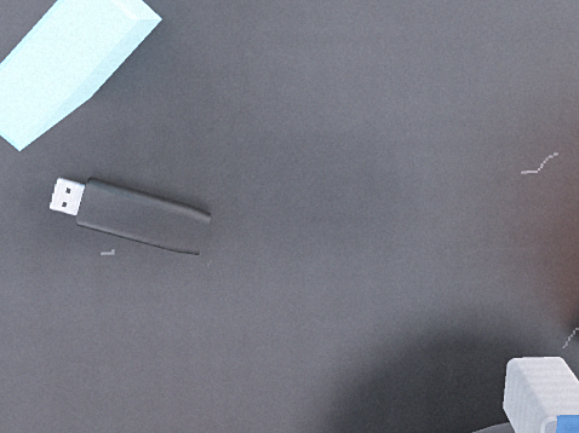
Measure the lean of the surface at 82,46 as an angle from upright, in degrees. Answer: 90
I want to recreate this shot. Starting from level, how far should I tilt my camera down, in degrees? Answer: 74
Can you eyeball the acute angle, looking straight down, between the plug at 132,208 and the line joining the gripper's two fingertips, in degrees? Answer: 19
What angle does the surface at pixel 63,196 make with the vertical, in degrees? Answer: 90
